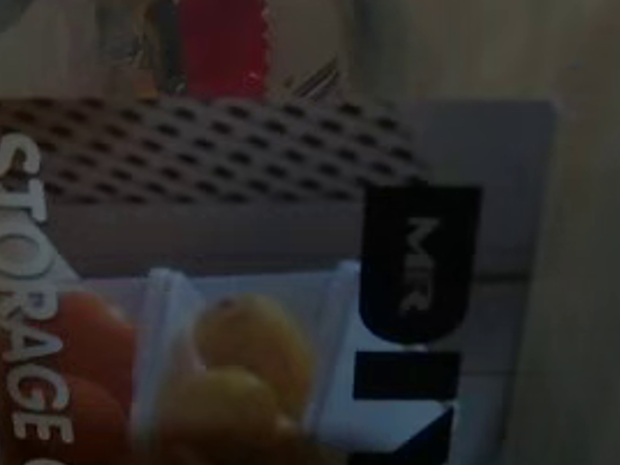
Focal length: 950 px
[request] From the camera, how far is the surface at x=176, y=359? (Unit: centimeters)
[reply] The camera is 6.4 cm from the surface at x=176, y=359.
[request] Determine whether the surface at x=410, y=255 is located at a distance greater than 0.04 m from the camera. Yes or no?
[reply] Yes.
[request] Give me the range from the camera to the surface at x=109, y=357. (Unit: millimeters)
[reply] The camera is 64 mm from the surface at x=109, y=357.
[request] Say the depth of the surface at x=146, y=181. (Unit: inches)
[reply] It's about 2.4 in away.
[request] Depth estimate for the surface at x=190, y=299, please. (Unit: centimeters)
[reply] That's 6.3 cm.
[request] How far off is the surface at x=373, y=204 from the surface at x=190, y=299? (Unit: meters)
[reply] I get 0.014 m.
